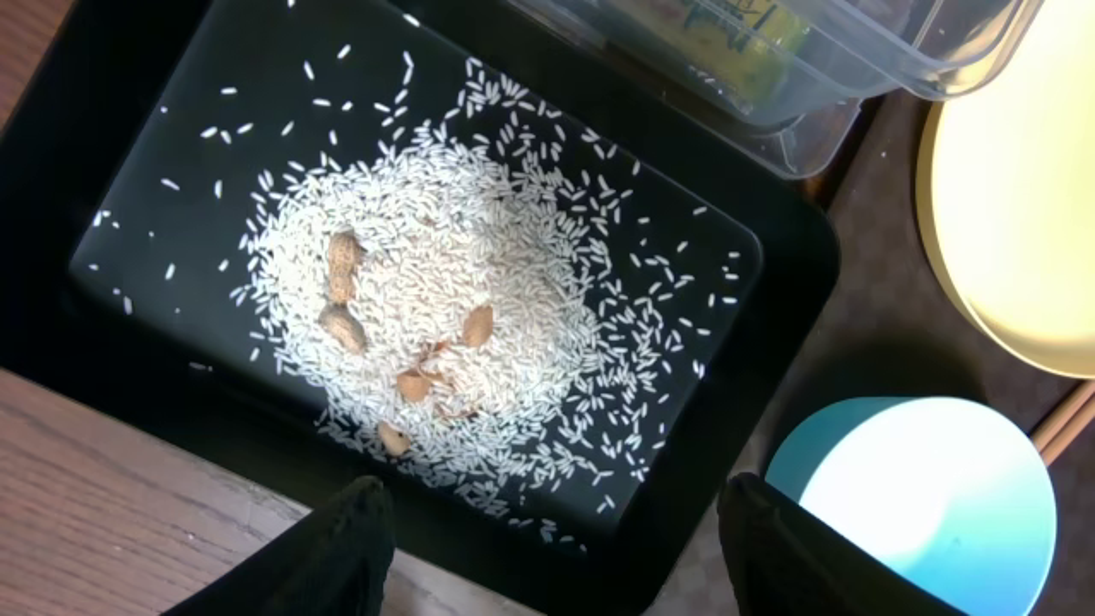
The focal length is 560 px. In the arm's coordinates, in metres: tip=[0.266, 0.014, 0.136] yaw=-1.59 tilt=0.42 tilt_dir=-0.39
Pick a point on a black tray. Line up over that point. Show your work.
Black tray: pixel (108, 358)
Spot straight below the gripper: (495, 366)
Offset right in the picture ≈ -0.147 m
Offset up in the picture ≈ 0.005 m
Picture right, in the arm's axes = (cos(yaw), sin(yaw)) = (cos(-1.59), sin(-1.59)) = (-0.019, -1.000)
Picture up, in the arm's axes = (-sin(yaw), cos(yaw)) = (1.000, -0.019)
Move = offset right × picture right + offset up × picture up = -0.147 × (-0.019, -1.000) + 0.005 × (1.000, -0.019) = (0.008, 0.147) m
Target = tip + move = (0.266, 0.014) + (0.008, 0.147) = (0.274, 0.161) m
Distance to move = √(0.008² + 0.147²) = 0.147 m
Lined up already (within 0.02 m)? 0.147 ≥ 0.02, so no
